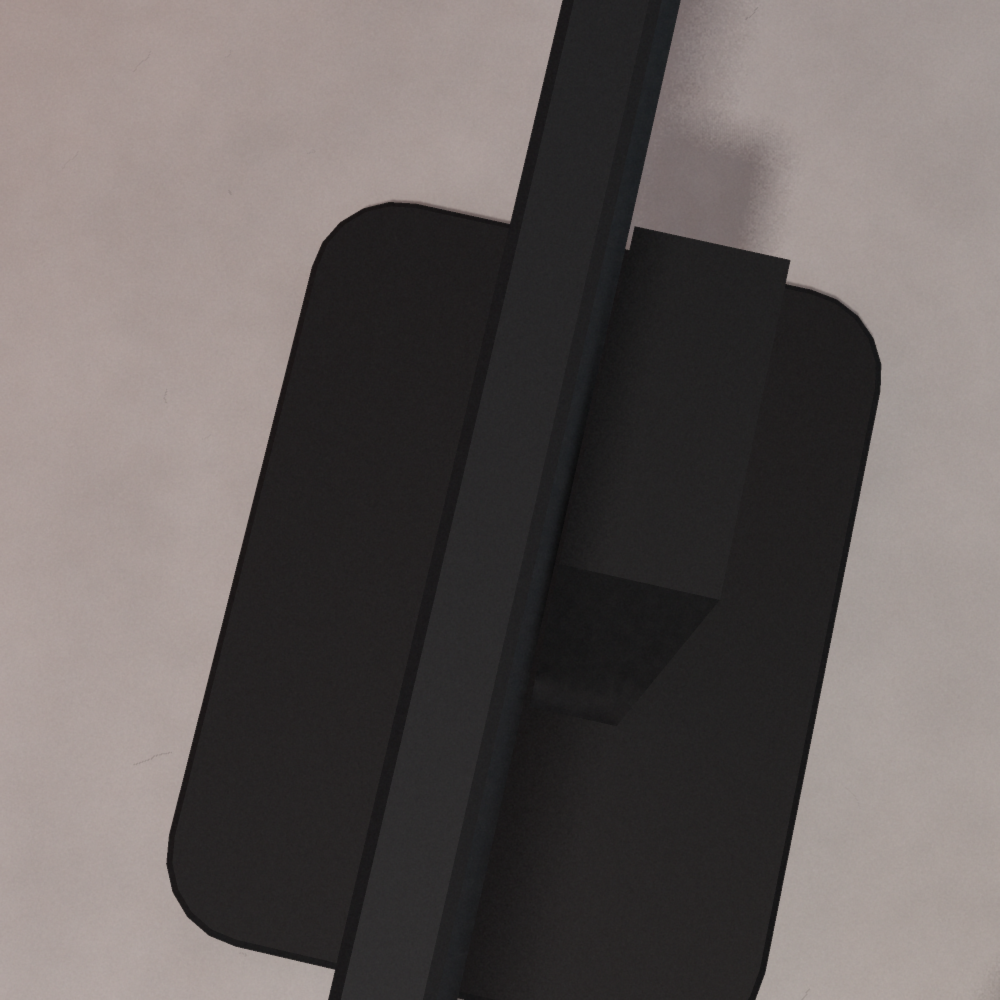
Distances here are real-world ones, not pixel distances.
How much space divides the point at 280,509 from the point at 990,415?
8.25 inches

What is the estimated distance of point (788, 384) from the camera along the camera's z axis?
59.6 centimetres

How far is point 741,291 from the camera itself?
321 mm

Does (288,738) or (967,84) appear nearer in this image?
(288,738)

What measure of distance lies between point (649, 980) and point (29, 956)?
0.568 feet

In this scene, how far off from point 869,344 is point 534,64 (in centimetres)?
13.3

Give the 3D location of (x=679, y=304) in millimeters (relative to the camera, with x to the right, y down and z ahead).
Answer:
(28, -31, 321)

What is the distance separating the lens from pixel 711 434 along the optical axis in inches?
12.49

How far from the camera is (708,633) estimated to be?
1.913 feet

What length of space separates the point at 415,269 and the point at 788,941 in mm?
220

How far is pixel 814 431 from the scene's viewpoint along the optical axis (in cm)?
59.4

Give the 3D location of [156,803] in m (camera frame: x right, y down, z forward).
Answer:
(-0.097, 0.086, 0.584)

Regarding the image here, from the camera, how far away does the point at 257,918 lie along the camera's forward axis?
1.865 feet

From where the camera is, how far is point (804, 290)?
23.71 inches

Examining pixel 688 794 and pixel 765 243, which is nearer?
pixel 688 794

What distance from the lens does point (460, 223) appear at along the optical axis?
0.605 metres

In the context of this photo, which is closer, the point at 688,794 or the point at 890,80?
the point at 688,794

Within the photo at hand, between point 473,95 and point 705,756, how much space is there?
0.689 feet

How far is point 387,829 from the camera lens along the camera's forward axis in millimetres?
157

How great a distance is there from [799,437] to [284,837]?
0.608 ft

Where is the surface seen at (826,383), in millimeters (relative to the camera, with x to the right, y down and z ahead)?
(95, -34, 596)
